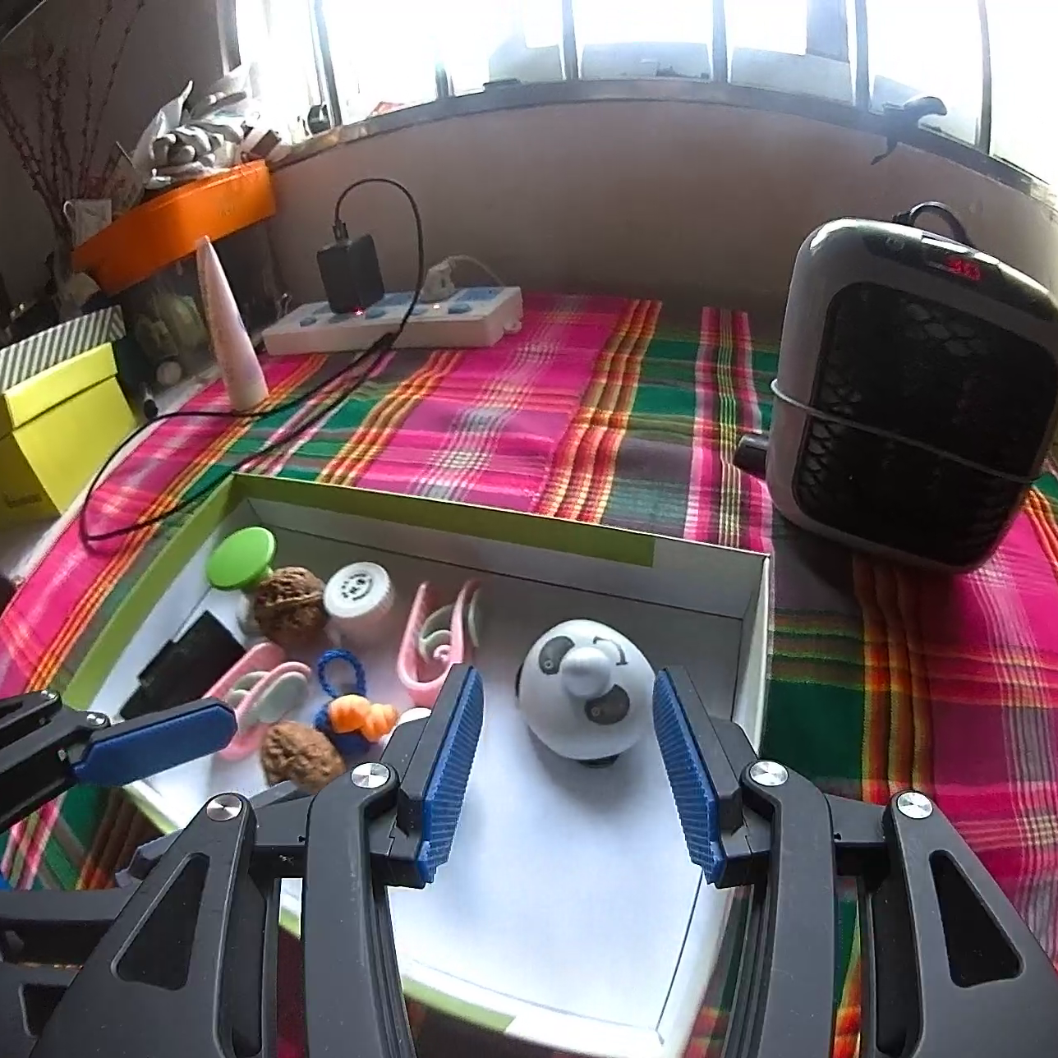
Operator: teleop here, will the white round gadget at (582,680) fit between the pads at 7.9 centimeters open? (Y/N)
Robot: Y
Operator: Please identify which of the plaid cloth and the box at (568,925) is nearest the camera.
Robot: the box
